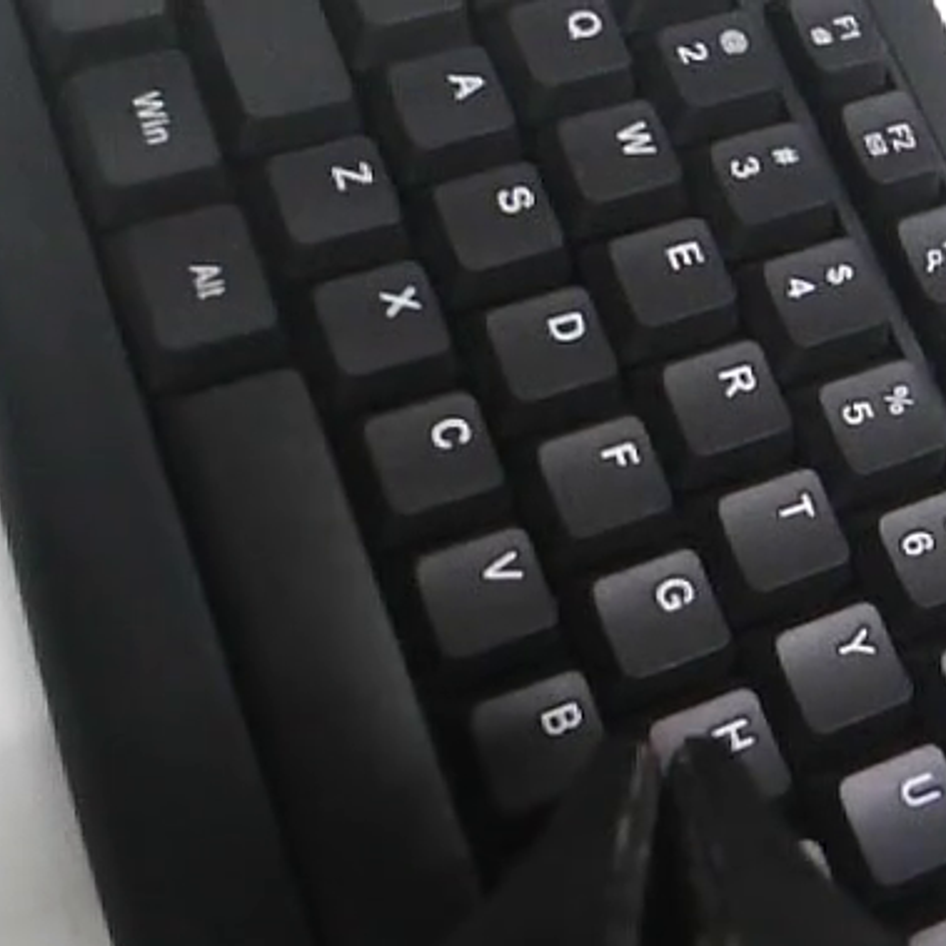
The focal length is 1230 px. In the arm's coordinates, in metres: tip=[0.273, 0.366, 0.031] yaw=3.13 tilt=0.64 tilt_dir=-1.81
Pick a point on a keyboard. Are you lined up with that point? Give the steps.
Keyboard: pixel (490, 388)
Spot straight below the gripper: (621, 891)
Error right in the picture ≈ -0.018 m
Error up in the picture ≈ 0.062 m
Picture right, in the arm's axes = (cos(yaw), sin(yaw)) = (cos(3.13), sin(3.13)) = (-1.000, 0.012)
Picture up, in the arm's axes = (-sin(yaw), cos(yaw)) = (-0.012, -1.000)
Move = error right × picture right + error up × picture up = -0.018 × (-1.000, 0.012) + 0.062 × (-0.012, -1.000) = (0.017, -0.062) m
Target = tip + move = (0.273, 0.366) + (0.017, -0.062) = (0.290, 0.304) m
Distance to move = √(0.017² + (-0.062)²) = 0.064 m
Lined up (within 0.02 m)? 0.064 ≥ 0.02, so no
